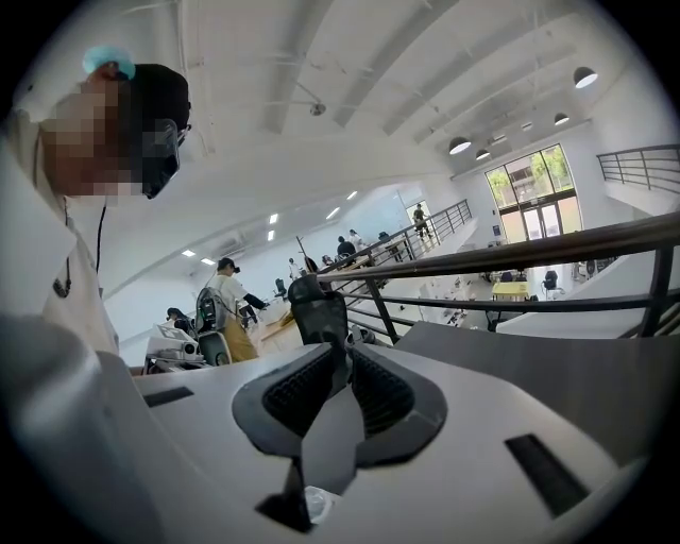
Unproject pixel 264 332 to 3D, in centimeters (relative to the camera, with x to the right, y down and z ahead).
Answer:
(-80.7, 67.9, 149.1)

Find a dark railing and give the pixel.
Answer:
(510,266)

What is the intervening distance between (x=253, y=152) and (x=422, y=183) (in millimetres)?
3712

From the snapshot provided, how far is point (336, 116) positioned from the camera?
2.01 m

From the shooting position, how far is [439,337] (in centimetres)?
52.2

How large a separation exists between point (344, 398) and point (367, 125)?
3725 millimetres

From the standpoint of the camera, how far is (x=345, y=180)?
240.0cm

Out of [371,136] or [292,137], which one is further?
[371,136]

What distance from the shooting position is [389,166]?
2.84 meters

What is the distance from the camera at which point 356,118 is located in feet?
7.18

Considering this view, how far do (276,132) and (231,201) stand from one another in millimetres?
1192

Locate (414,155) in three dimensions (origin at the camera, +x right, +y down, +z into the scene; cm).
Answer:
(174.6, -266.5, 323.1)

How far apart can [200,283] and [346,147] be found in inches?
242.59

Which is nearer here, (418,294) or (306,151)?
(306,151)

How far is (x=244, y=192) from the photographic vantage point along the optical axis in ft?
5.66

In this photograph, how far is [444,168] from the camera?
3.86 m

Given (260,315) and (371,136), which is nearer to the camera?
(260,315)

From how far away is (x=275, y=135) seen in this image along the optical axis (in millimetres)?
1830
